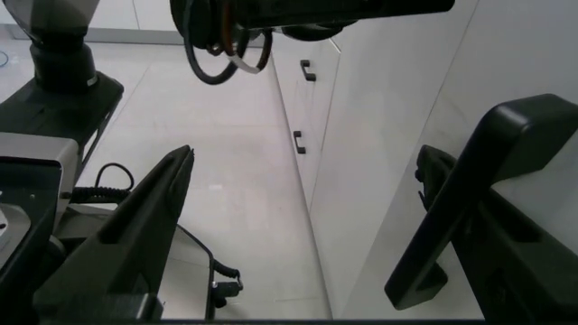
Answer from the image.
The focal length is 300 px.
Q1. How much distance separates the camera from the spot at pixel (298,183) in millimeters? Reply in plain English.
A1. Looking through the camera, the spot at pixel (298,183) is about 1002 millimetres away.

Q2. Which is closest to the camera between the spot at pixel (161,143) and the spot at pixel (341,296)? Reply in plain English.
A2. Measured from the camera, the closer of the spot at pixel (161,143) and the spot at pixel (341,296) is the spot at pixel (341,296).

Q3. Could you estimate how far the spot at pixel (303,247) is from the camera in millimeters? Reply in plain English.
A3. Seen from the camera, the spot at pixel (303,247) lies at a depth of 811 millimetres.

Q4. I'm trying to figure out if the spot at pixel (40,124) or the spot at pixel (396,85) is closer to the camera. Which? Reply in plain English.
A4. Comparing how far the spot at pixel (40,124) and the spot at pixel (396,85) are from the camera, the nearer is the spot at pixel (396,85).

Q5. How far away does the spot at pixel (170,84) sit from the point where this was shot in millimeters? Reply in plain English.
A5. The range from the camera to the spot at pixel (170,84) is 1575 millimetres.

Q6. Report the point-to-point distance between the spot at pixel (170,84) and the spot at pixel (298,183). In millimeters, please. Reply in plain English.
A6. Between the spot at pixel (170,84) and the spot at pixel (298,183), the distance is 1007 millimetres.

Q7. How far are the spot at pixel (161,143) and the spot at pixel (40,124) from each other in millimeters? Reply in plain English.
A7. The Euclidean distance from the spot at pixel (161,143) to the spot at pixel (40,124) measures 752 millimetres.

